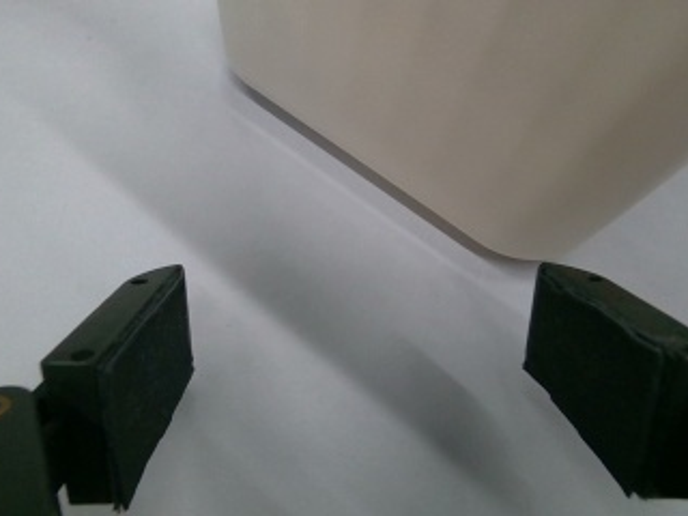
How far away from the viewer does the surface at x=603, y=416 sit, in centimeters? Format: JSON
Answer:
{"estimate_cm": 7.7}
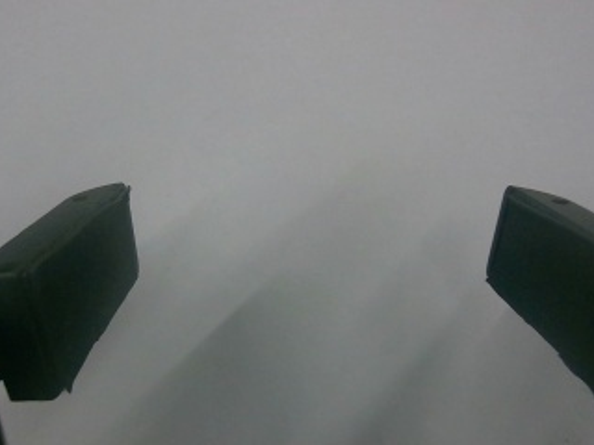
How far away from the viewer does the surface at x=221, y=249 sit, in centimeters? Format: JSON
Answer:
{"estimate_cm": 13.9}
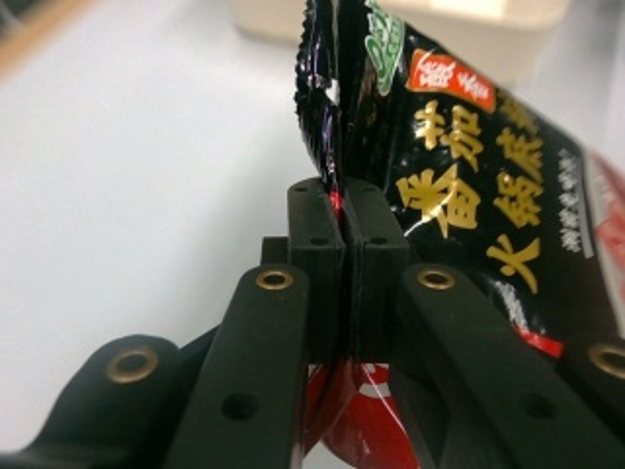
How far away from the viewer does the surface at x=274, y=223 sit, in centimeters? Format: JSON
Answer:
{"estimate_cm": 23.2}
